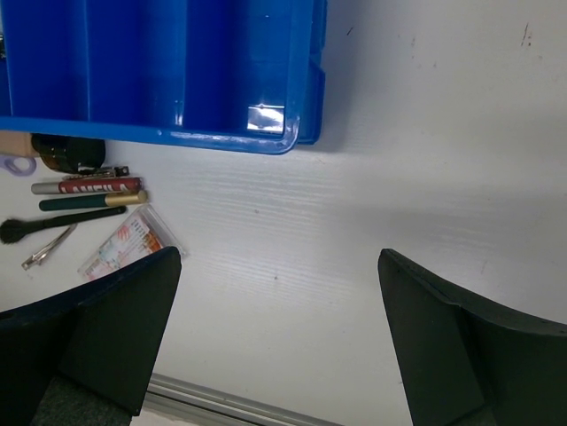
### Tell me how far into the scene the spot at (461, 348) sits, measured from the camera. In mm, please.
78

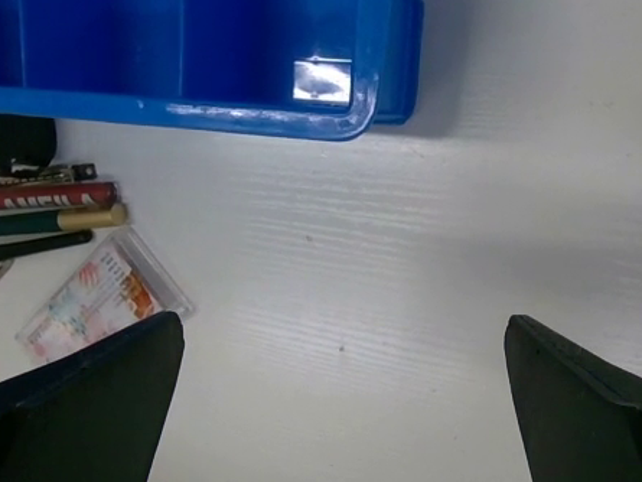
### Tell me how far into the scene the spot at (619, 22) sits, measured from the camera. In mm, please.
227

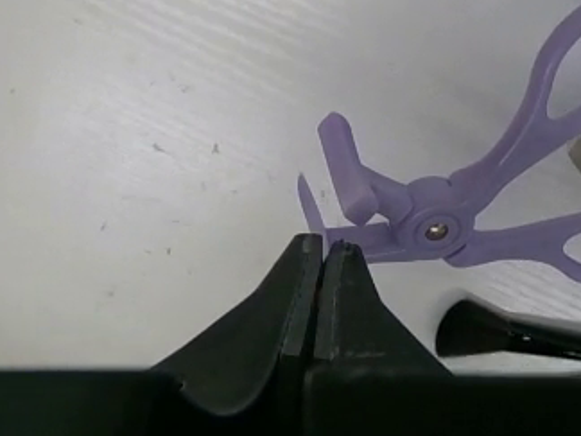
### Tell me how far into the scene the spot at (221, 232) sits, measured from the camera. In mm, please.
330

